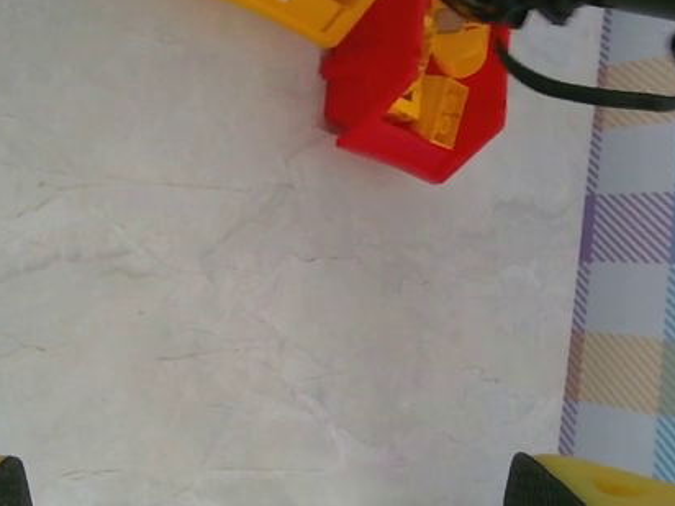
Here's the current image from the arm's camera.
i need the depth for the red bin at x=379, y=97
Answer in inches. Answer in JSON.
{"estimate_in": 15.9}
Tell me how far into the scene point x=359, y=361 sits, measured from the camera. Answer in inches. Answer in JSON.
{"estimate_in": 19.3}
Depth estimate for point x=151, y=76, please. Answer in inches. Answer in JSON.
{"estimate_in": 13.6}
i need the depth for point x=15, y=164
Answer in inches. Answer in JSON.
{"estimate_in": 11.4}
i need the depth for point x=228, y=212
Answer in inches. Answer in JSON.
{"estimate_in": 15.4}
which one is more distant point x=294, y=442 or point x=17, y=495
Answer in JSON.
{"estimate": "point x=294, y=442"}
